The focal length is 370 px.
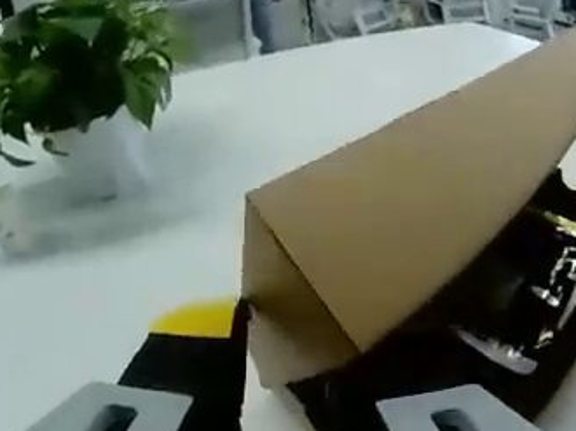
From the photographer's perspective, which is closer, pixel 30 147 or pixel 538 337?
pixel 538 337

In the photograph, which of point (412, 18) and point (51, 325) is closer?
point (51, 325)

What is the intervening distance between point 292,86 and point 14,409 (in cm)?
74.7

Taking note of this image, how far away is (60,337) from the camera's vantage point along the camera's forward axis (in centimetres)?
31.3

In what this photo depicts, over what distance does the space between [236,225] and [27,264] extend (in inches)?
11.43

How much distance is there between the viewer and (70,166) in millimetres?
453

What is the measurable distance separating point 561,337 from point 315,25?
3282 millimetres

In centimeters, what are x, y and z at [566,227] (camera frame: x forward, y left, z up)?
(25.4, -23.9, -2.3)

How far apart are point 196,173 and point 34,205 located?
29.4 cm

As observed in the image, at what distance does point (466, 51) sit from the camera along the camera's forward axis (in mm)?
830

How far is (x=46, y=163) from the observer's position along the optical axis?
0.635 meters

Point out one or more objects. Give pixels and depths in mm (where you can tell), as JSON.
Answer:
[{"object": "cardboard lid", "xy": [435, 187]}, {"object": "shoe box", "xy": [540, 301], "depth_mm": 209}]

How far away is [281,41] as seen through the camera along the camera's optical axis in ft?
9.734

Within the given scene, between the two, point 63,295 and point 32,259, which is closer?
point 63,295

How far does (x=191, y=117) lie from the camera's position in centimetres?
69.7

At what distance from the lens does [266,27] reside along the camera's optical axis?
2.708 m

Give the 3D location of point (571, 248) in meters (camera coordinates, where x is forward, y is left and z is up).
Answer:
(0.234, -0.227, -0.039)

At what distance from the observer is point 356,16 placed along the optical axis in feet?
8.338
